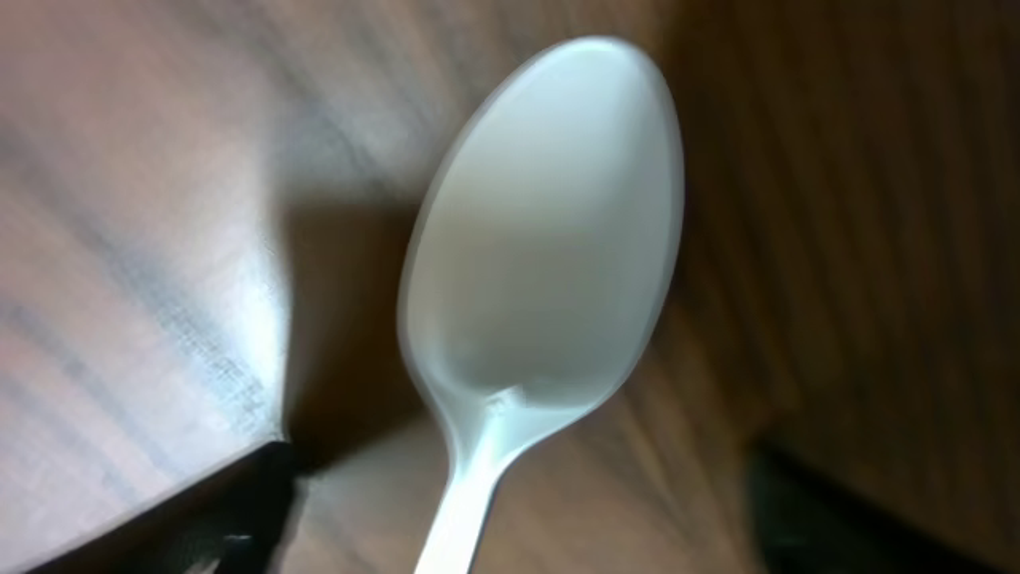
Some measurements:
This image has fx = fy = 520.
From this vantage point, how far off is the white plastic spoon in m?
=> 0.078
